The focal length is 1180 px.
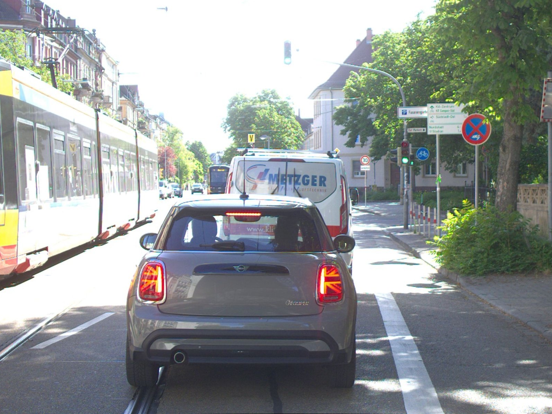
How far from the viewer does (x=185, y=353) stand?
827 cm

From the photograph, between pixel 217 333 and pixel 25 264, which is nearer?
pixel 217 333

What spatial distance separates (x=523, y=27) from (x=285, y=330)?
13.3 m

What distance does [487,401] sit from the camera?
867cm

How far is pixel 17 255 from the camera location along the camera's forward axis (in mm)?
16936

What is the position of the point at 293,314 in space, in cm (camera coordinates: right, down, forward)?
(12, 75, 829)

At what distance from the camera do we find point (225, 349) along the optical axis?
8210 mm

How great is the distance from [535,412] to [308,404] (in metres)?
1.60

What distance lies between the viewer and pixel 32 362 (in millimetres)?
10263

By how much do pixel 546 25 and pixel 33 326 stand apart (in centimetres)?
1450

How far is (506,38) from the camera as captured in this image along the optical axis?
792 inches

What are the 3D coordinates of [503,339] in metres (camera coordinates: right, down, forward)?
(2.38, 1.37, 12.36)

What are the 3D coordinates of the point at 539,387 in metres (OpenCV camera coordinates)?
(2.10, 1.43, 9.40)

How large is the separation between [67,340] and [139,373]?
3225mm

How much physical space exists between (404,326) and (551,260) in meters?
7.24

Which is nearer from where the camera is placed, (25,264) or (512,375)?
(512,375)

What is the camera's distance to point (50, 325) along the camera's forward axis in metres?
12.9

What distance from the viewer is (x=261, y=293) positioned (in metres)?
8.38

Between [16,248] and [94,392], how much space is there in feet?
27.7

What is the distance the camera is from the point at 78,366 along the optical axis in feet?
33.0

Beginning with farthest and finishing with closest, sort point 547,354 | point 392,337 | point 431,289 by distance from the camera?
point 431,289 → point 392,337 → point 547,354

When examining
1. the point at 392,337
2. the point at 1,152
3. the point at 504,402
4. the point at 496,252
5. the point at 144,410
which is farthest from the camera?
the point at 496,252

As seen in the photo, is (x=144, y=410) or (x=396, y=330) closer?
(x=144, y=410)
